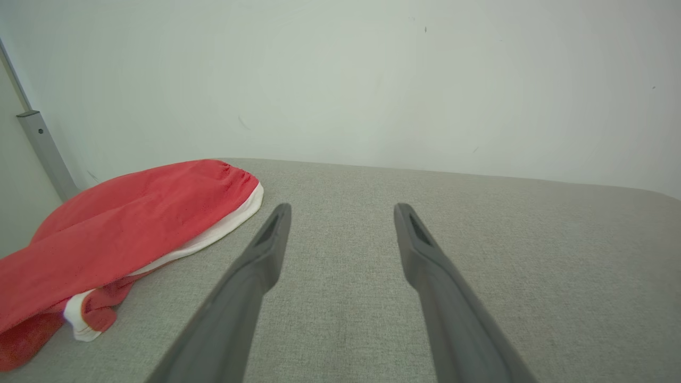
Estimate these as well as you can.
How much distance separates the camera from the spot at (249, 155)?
Roughly 64.3 cm.
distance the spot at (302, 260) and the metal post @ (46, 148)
77.6 cm or so.
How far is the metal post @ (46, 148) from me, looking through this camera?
59.8 cm, roughly.
